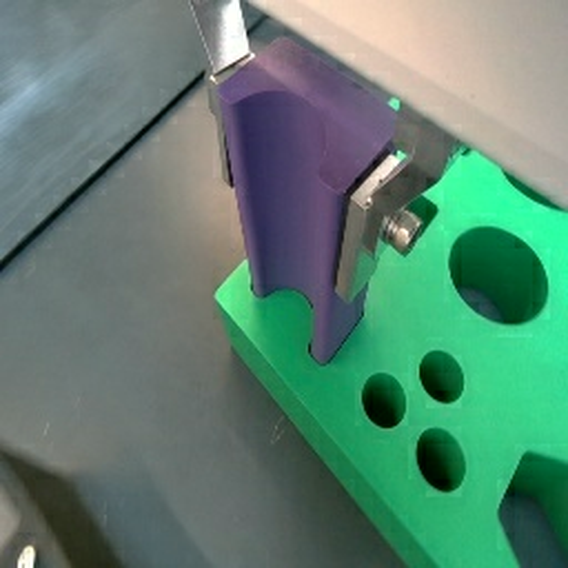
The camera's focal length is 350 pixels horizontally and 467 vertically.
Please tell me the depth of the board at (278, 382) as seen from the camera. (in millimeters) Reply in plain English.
Approximately 193 mm.
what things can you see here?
purple grooved block, green board with holes, metal gripper fingers, grey table
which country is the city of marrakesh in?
morocco
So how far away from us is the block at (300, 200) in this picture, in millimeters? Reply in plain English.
148 mm, roughly.
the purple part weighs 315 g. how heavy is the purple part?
the purple part weighs 315 g.
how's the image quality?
a bit soft and low-res, but clear enough
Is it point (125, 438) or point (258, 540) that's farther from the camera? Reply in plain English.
Farther: point (125, 438)
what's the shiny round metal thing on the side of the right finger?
a bolt head
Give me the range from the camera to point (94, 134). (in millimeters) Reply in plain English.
Roughly 344 mm from the viewpoint.
